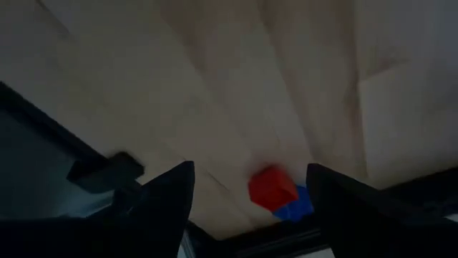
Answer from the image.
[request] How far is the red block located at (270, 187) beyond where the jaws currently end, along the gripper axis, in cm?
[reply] 7.7 cm
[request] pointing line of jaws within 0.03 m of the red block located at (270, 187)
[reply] no
